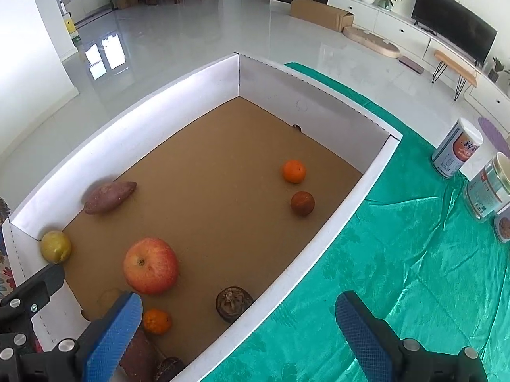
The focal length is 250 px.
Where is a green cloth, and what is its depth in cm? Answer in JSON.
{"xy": [372, 289], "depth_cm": 28.5}
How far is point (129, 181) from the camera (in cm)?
36.1
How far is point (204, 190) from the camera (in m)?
0.349
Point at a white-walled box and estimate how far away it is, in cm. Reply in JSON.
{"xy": [325, 237], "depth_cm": 21.4}
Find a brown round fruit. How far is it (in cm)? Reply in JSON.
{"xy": [302, 203], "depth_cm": 31.4}
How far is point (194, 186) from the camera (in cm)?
35.3
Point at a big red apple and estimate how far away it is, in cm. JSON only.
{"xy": [150, 266], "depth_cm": 26.1}
